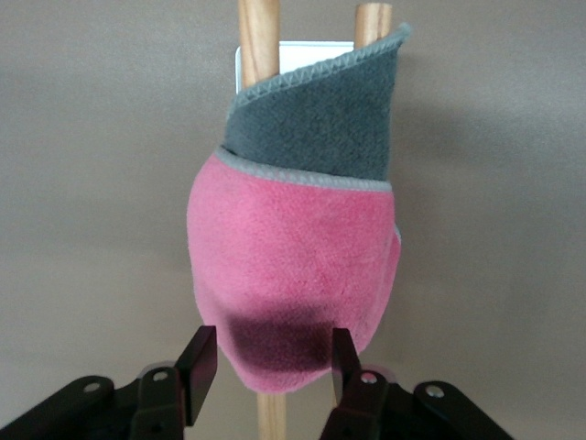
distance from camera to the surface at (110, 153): 27.2 cm
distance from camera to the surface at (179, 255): 29.6 cm
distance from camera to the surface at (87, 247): 29.8 cm
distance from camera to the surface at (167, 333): 32.2 cm
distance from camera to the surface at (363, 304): 15.9 cm
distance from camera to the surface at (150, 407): 9.7 cm
